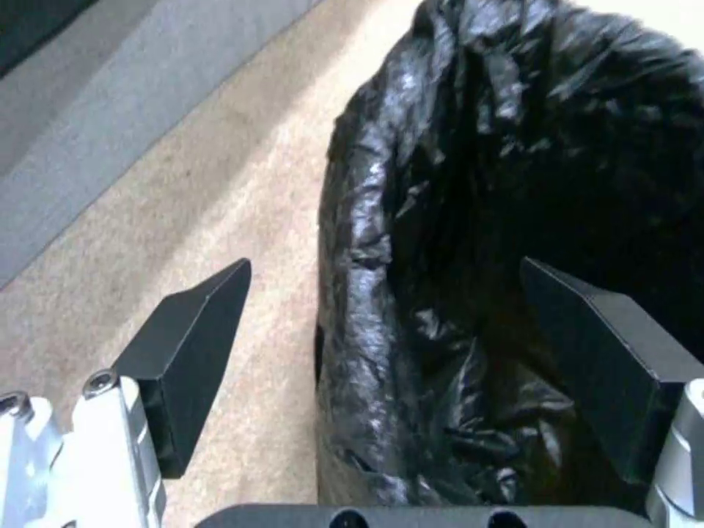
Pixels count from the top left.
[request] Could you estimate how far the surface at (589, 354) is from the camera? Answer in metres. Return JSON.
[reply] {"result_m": 0.090}
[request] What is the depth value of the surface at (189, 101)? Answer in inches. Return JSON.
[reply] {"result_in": 15.6}
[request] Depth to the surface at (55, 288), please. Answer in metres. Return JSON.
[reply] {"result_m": 0.352}
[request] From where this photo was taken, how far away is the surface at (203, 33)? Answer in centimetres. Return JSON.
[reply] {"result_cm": 35.8}
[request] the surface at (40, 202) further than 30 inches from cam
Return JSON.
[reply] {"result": false}
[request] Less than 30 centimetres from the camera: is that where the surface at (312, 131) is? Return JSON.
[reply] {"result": false}
